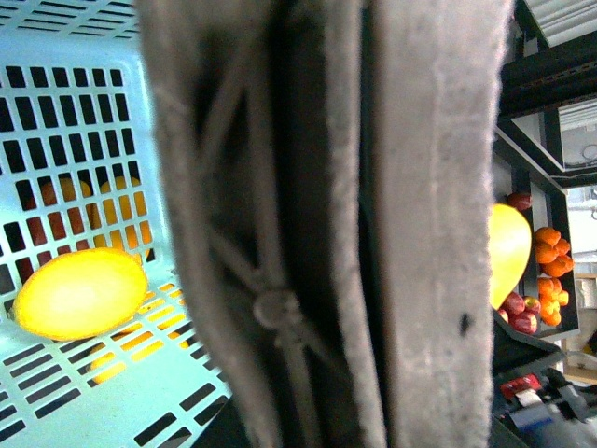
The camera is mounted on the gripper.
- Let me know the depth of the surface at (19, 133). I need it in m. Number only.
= 0.246
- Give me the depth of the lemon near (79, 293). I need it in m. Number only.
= 0.245
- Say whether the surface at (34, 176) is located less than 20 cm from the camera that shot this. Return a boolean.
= false
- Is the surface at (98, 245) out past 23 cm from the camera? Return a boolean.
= true
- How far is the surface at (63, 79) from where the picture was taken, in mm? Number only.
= 264
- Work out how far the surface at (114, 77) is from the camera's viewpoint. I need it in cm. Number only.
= 29.2
